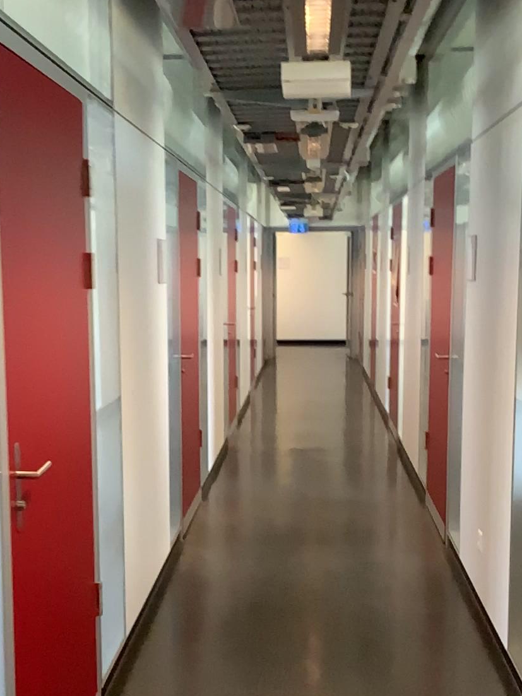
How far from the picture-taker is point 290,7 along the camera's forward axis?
2.81m

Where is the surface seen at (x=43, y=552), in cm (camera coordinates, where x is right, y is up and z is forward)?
(-61, -57, 279)

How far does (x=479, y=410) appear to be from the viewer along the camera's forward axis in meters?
4.34

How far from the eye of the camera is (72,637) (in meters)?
3.08

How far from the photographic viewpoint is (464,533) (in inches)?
191

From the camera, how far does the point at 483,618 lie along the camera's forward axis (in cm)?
424

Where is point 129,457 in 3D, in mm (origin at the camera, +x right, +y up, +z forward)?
(-566, -471, 4287)

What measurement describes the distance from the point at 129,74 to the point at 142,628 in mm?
2379

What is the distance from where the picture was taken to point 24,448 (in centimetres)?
265

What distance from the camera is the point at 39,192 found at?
107 inches

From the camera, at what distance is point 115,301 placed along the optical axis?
3951 mm

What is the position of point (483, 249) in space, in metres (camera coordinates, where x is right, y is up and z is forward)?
(0.92, 0.41, 4.24)

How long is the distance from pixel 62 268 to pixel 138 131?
5.35 feet

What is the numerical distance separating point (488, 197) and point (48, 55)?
7.05 ft

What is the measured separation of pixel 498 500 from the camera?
13.1 ft
